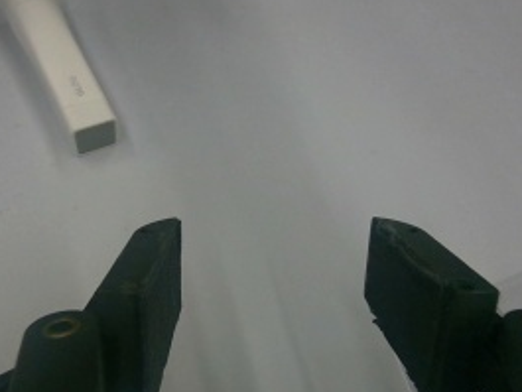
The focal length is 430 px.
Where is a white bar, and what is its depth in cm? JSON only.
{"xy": [60, 73], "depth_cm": 18.0}
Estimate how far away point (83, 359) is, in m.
0.06
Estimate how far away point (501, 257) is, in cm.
20.5
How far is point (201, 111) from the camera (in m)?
0.21
